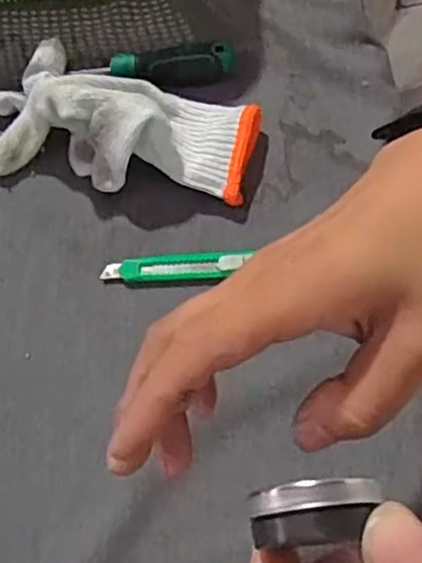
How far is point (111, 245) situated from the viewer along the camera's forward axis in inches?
16.78

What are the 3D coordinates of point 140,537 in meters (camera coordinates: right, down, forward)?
(-0.037, 0.131, 0.362)

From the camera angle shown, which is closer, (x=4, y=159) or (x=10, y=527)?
(x=10, y=527)

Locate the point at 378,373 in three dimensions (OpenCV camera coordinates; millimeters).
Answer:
(53, 29, 220)

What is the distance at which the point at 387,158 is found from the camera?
0.263 m

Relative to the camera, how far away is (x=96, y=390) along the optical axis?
39.8cm

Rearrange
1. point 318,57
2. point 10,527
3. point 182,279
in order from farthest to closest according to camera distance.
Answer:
1. point 318,57
2. point 182,279
3. point 10,527

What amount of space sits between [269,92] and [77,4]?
6.57 inches

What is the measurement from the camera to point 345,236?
22.0 cm

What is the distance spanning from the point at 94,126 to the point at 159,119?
4.2 cm

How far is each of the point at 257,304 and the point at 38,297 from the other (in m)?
0.242

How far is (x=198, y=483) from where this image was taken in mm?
369

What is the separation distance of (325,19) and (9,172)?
0.256 m

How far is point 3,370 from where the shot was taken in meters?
0.400

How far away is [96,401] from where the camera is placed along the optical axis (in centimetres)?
39.5

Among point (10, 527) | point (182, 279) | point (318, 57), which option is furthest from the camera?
point (318, 57)

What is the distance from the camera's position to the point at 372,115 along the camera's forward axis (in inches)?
17.87

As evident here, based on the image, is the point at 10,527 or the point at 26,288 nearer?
the point at 10,527

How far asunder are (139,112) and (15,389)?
0.596 feet

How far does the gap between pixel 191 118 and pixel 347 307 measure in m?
0.264

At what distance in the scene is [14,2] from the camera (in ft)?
1.601

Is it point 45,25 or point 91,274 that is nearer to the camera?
point 91,274

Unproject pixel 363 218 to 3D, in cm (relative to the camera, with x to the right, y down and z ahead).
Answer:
(5.2, -2.2, 22.8)
